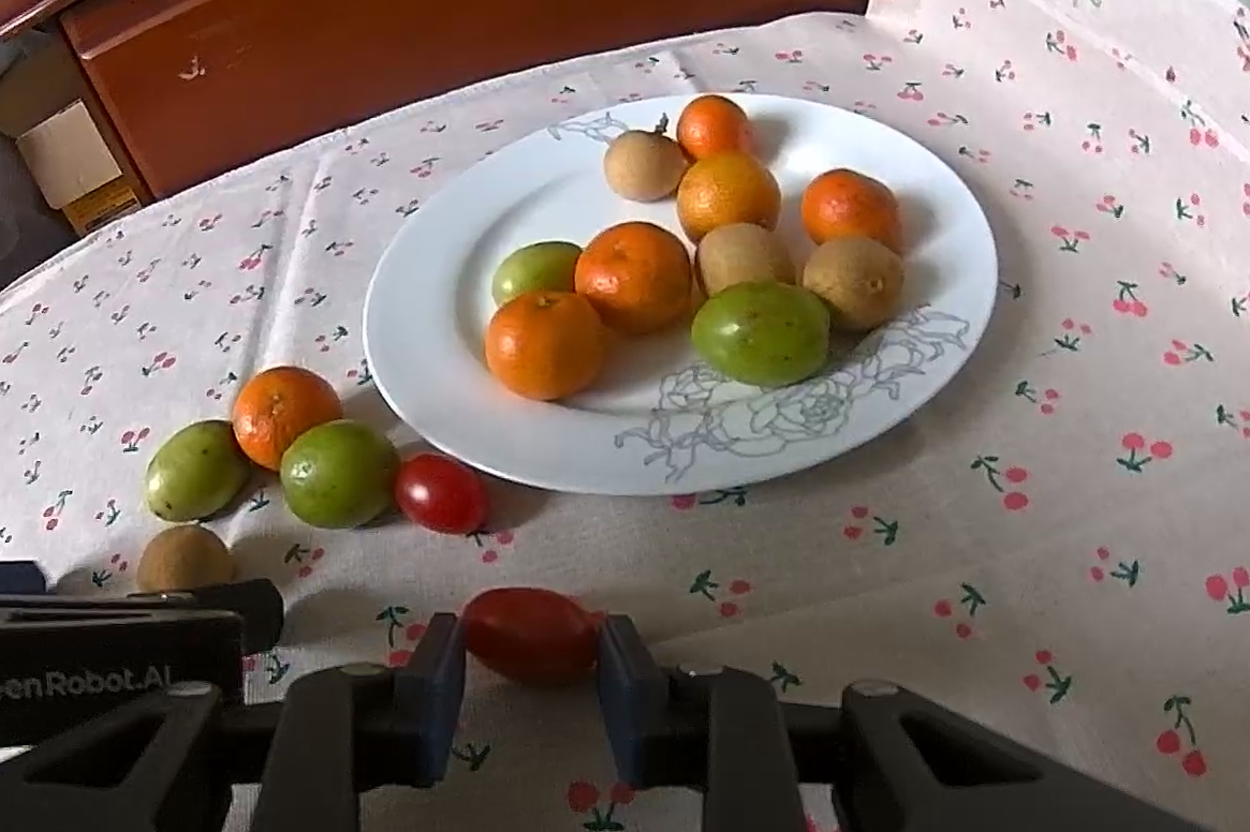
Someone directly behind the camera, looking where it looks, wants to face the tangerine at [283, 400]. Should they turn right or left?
left
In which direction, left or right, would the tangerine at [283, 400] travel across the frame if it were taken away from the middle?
left
